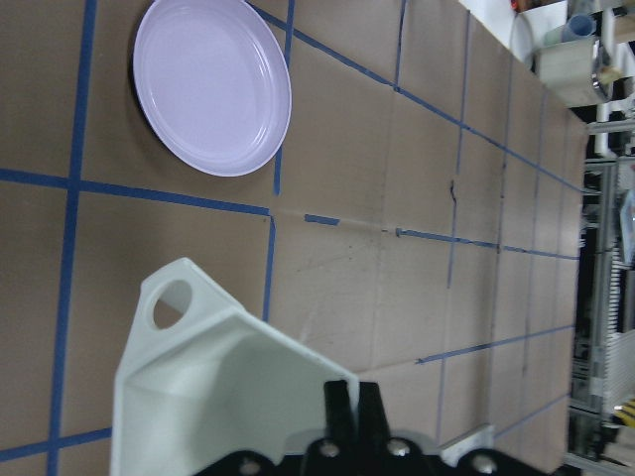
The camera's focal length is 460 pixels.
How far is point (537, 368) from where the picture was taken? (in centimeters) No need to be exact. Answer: Depth: 140 cm.
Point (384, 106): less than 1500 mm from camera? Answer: yes
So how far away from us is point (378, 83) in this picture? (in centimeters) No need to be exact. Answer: 73 cm, roughly.
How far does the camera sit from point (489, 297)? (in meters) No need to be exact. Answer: About 1.10 m from the camera.
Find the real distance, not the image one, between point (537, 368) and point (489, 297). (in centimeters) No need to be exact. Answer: Somewhere around 47 cm.
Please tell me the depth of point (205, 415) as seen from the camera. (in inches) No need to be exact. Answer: Around 8 in.
